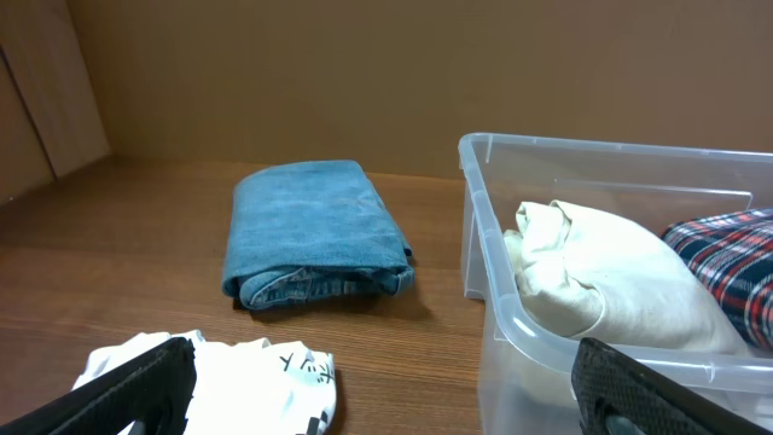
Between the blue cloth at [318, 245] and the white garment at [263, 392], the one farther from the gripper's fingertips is the blue cloth.
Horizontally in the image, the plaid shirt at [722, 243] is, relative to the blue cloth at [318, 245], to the right.
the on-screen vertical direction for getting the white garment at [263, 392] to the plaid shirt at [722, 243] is up
